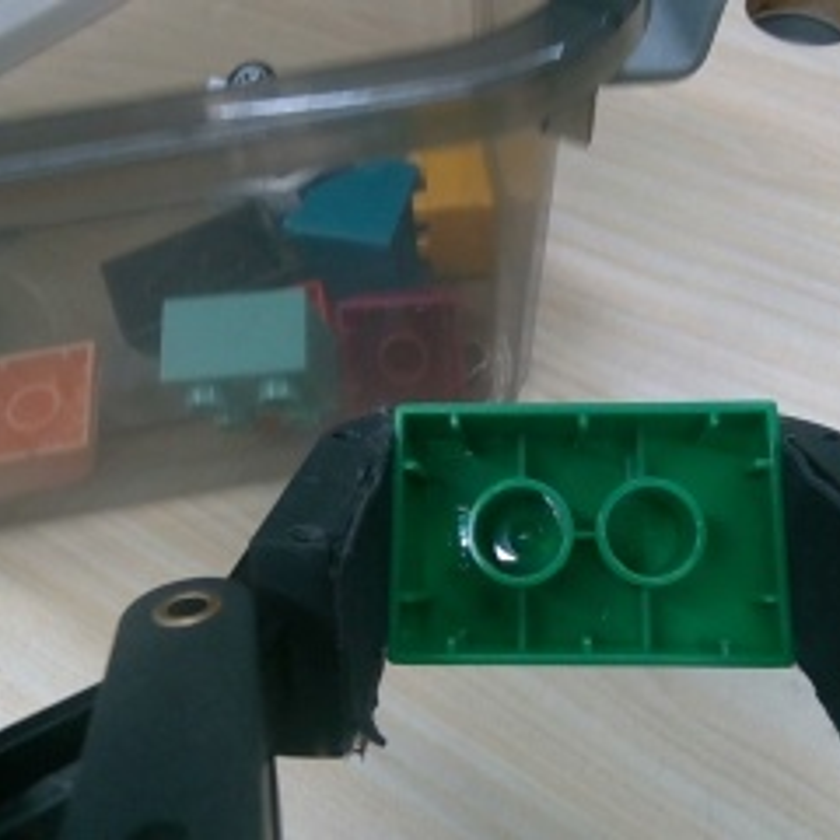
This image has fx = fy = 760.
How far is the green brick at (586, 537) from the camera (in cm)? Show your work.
Physical span ≈ 2.9 cm
Opposite edges: (586, 404), (586, 663)
Apparent span = 663 - 404 = 259 px
Distance = focal length × physical span / apparent span = 760 × 2.9 / 259 = 8.5 cm
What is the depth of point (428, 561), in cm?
9.1
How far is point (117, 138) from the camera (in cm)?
9.3
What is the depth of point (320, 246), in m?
0.131
